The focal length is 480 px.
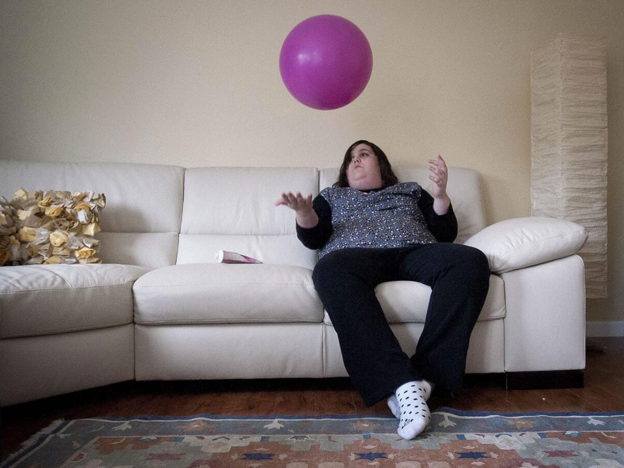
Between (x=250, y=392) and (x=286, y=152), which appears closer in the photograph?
(x=250, y=392)

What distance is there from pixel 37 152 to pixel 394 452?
2282 millimetres

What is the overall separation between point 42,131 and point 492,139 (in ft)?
7.71

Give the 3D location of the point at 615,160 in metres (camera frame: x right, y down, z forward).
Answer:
(1.63, -0.39, 2.59)

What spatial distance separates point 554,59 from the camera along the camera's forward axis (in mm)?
2269

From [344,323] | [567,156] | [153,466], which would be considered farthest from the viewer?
[567,156]

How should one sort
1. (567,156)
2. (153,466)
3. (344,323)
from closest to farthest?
(153,466), (344,323), (567,156)

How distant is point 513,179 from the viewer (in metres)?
2.58

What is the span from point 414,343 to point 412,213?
564 mm

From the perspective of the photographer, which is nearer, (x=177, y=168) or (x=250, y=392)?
(x=250, y=392)

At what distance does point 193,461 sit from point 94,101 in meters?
2.03

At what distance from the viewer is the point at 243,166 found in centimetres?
251

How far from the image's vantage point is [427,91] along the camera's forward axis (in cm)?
255

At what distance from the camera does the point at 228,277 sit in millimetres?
1596

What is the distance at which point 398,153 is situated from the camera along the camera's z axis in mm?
2544

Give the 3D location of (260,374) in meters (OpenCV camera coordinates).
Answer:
(-0.17, 0.47, 1.60)

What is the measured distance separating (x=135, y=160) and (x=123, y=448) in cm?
168

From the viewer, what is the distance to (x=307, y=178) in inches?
89.9

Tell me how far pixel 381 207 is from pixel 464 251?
1.48ft

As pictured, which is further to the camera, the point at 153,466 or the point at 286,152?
the point at 286,152

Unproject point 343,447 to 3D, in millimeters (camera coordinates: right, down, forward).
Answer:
(74, 508, 1142)

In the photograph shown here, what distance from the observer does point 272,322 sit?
160 centimetres

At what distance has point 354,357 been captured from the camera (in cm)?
136
